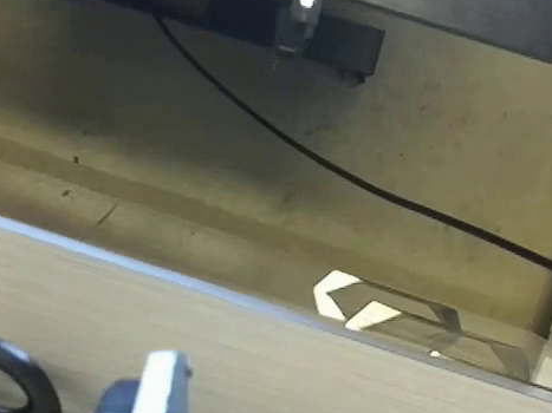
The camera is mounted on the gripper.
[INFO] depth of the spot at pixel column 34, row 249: 1.6 ft
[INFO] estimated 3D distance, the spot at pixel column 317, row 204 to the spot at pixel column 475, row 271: 1.1 ft
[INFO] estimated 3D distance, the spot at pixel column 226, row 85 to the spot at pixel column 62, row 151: 1.0 ft
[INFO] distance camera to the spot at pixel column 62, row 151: 5.1 ft
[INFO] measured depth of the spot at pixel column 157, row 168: 5.2 ft
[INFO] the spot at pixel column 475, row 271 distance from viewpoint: 5.4 ft
